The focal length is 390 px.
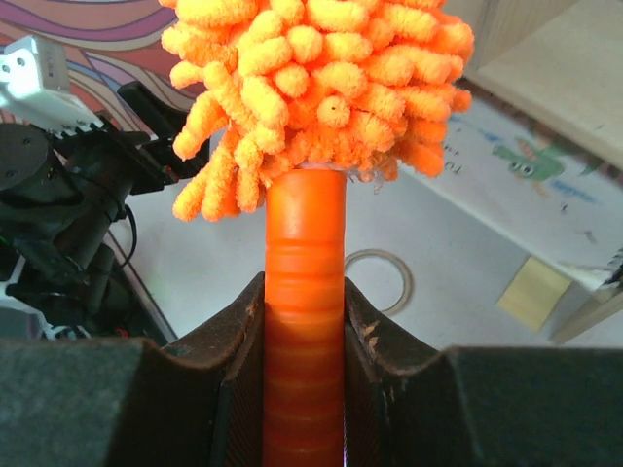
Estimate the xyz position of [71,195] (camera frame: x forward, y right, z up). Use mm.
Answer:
(278, -174, 31)

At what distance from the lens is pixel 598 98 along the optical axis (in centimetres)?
26.6

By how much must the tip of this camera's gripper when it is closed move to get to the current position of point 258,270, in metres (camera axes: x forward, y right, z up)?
(0.357, -0.067, -0.026)

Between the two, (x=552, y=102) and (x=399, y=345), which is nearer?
(x=399, y=345)

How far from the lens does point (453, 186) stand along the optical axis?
37.6cm

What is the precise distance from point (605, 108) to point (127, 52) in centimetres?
63.4

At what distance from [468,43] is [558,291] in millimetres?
437

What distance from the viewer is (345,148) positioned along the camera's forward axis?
0.337ft

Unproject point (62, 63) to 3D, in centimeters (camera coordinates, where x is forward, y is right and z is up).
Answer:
(30.0, -19.5, 13.7)

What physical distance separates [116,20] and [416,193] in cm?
50.8

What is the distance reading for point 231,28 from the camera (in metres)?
0.10

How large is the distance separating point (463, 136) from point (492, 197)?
81 mm

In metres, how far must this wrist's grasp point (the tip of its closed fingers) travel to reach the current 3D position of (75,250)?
0.24

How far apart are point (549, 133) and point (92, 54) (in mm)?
624

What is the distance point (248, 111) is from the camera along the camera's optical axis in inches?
3.98

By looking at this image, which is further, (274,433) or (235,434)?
(274,433)

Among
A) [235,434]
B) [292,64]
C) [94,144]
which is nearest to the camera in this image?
[235,434]

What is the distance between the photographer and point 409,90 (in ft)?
0.33

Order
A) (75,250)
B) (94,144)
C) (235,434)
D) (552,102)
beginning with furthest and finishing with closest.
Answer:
(94,144), (75,250), (552,102), (235,434)

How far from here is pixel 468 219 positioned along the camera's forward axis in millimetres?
514

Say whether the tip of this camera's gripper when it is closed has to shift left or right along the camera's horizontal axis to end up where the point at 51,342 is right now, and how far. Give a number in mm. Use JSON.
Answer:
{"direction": "left", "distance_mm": 22}

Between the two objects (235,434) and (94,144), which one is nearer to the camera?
(235,434)

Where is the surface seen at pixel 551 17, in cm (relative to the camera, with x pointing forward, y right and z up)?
(31.0, 19.5, 17.9)

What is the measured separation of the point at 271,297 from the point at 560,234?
1.061 ft

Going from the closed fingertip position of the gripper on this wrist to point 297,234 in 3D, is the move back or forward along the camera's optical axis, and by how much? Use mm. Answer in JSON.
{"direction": "back", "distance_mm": 43}

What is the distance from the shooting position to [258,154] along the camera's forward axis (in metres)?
0.10

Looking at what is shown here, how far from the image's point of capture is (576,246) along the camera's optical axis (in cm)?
32.8
